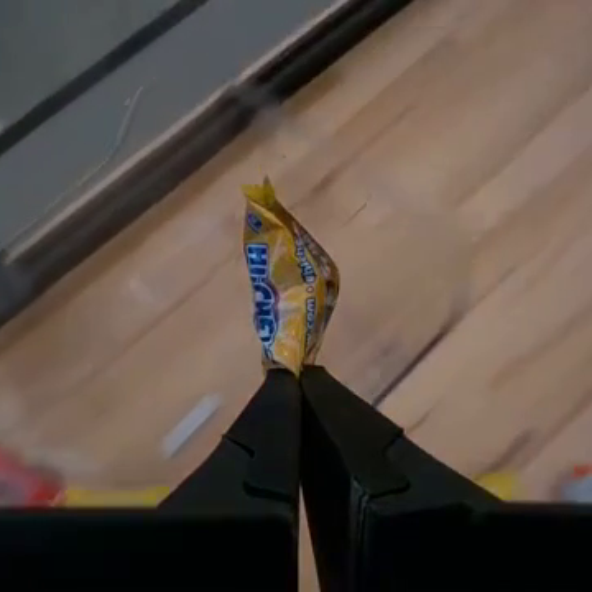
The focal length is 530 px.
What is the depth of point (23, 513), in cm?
3.6
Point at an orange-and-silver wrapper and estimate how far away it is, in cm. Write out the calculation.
Position in the image: (291, 268)
Edges: (251, 281), (336, 269)
Span in pixels = √((336 - 251)² + (281 - 269)²) = 86 px
Actual span ≈ 1.9 cm
Distance = focal length · actual span / span in pixels = 530 · 1.9 / 86 = 11.7 cm
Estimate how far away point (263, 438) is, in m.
0.074
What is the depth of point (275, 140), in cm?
34.7
